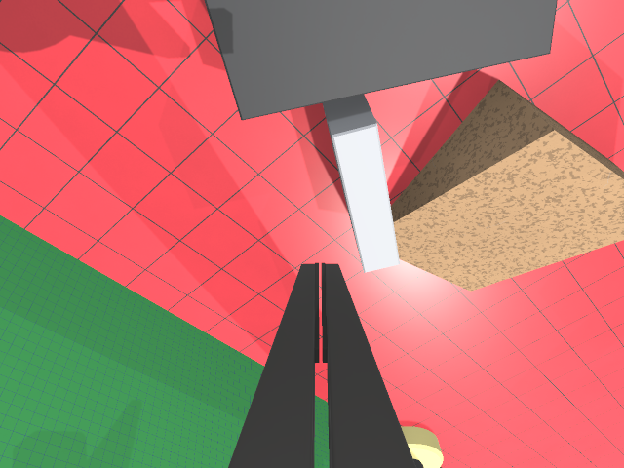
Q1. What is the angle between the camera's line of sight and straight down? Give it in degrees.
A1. 39

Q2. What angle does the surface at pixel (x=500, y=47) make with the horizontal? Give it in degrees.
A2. 0

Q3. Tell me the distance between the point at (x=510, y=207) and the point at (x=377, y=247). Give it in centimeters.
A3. 7.4

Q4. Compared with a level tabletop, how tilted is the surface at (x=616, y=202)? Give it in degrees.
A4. 25

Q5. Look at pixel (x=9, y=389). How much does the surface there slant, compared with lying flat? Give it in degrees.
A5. 90

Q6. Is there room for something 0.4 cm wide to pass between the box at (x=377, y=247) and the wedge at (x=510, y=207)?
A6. yes

